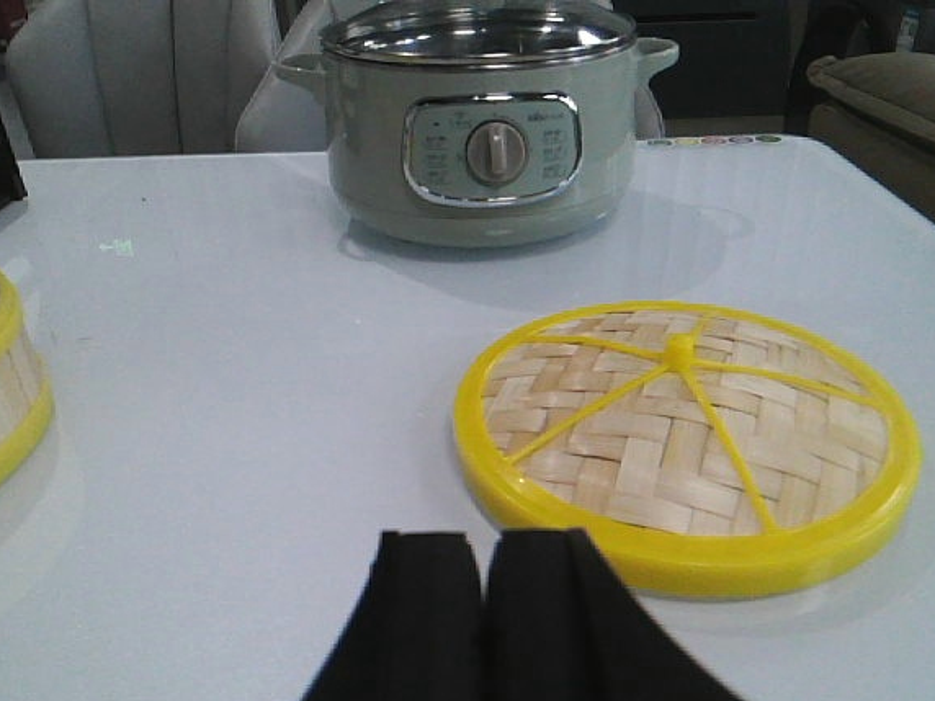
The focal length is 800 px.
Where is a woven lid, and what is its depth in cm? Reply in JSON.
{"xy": [693, 442], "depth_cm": 35.0}
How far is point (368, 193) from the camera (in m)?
0.586
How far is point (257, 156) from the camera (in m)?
0.832
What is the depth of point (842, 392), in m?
0.389
